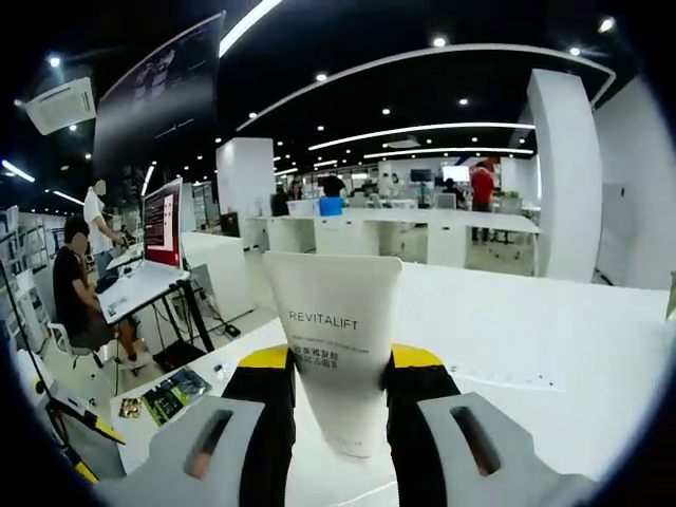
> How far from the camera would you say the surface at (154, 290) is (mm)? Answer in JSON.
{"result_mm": 380}
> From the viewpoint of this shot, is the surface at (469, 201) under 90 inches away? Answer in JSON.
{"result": false}
